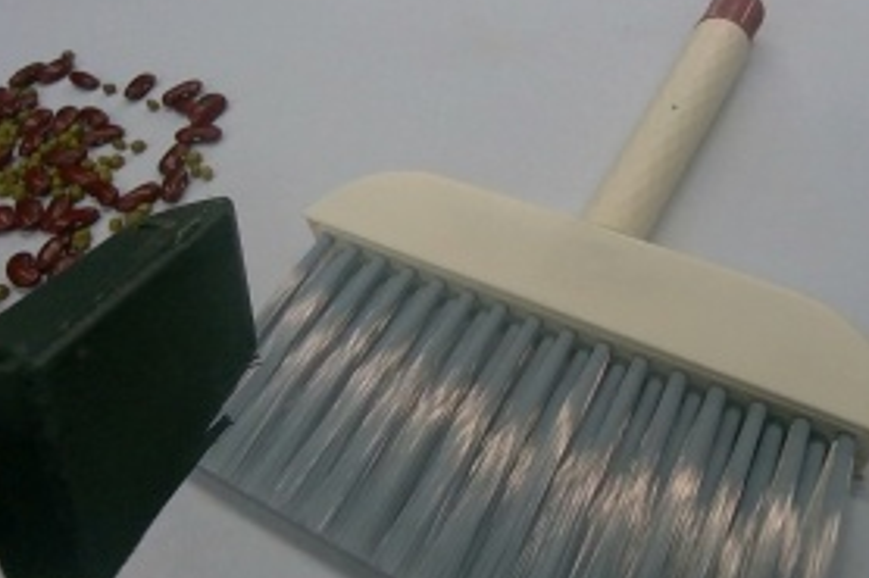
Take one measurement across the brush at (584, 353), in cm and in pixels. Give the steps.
True size ~ 14.7 cm
Opposite edges: (217, 476), (784, 287)
Size in pixels = sqrt((784 - 217)**2 + (476 - 287)**2) = 598 px
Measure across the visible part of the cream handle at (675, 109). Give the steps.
True size ~ 2.1 cm
Opposite edges: (656, 98), (708, 127)
Size in pixels = sqrt((708 - 656)**2 + (127 - 98)**2) = 60 px
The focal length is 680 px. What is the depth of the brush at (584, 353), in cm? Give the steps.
Depth = focal length * true size / size in pixels = 680 * 14.7 / 598 = 16.7 cm
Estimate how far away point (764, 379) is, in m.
0.155
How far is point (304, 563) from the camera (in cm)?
15.2
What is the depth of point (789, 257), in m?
0.206
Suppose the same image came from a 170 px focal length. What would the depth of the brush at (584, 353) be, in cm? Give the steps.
Depth = focal length * true size / size in pixels = 170 * 14.7 / 598 = 4.2 cm
